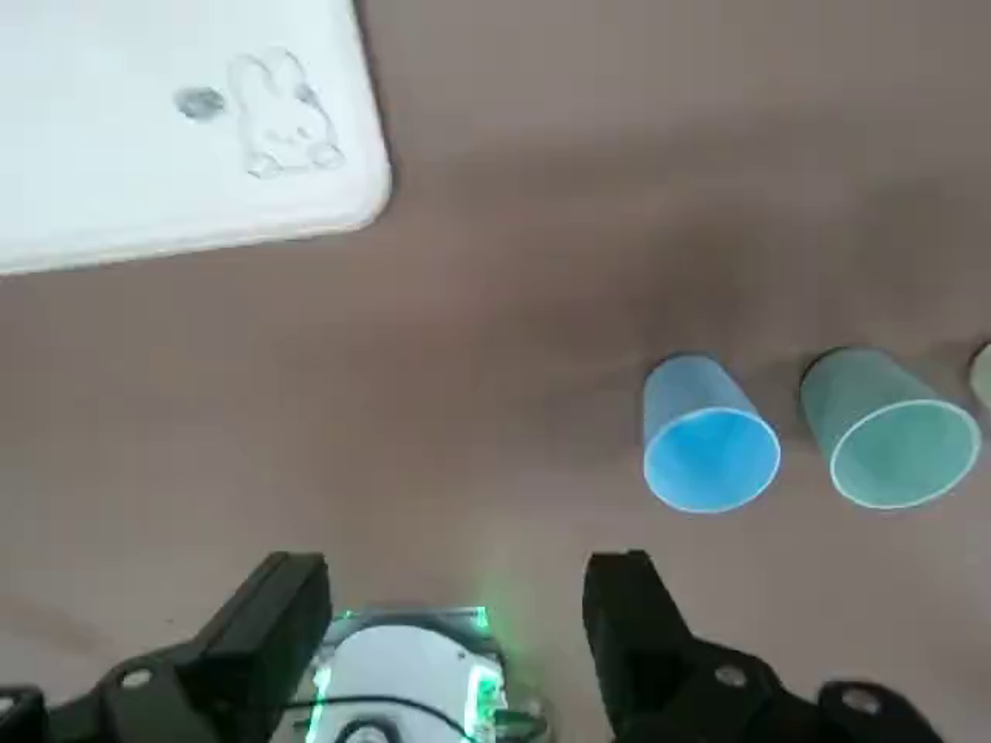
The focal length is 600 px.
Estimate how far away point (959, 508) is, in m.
0.450
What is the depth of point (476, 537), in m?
0.501
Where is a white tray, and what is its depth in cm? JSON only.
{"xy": [171, 133], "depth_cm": 35.0}
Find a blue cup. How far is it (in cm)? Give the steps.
Location: (706, 437)
Edges: (711, 359), (711, 513)
Apparent span = 513 − 359 = 154 px
Physical span ≈ 9.7 cm
Depth = focal length × physical span ÷ apparent span = 600 × 9.7 ÷ 154 = 37.8 cm
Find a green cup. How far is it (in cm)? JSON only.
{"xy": [892, 431], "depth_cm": 37.6}
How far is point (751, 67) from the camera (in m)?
0.312
